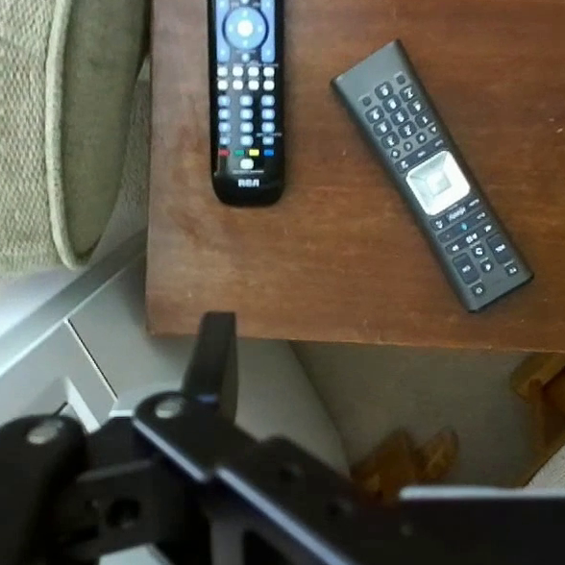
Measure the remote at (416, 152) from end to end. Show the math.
Real size ≈ 18.1 cm
Edges: (364, 61), (499, 297)
Size in the image = sqrt((499 - 364)^2 + (297 - 61)^2) = 272 px
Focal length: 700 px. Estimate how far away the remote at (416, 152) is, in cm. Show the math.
Distance from the camera = focal length * real size / size in the image = 700 * 18.1 / 272 = 46.6 cm
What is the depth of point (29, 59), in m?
0.360
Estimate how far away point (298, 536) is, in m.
0.080
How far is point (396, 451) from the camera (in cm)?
107.7
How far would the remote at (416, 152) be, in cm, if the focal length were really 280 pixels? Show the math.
Distance from the camera = focal length * real size / size in the image = 280 * 18.1 / 272 = 18.6 cm
